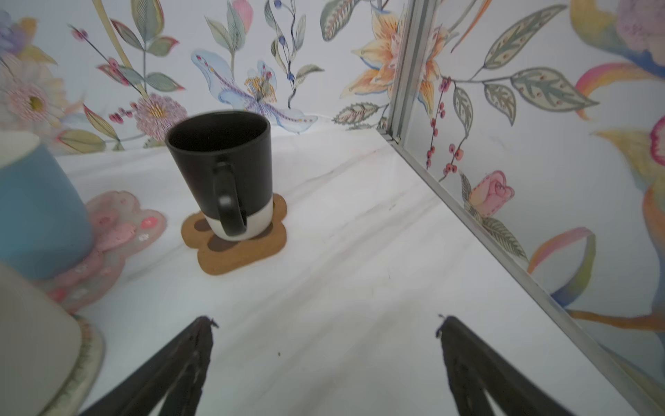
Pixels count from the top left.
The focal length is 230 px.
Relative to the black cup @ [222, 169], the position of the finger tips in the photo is lower.
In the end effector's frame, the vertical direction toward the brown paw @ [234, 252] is down.
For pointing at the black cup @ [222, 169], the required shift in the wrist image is up.
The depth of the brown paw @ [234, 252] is 235 mm.
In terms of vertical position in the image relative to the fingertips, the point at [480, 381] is further down.
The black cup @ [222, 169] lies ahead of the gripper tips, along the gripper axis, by 109 mm.
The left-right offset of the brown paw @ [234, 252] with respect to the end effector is 88 mm left.
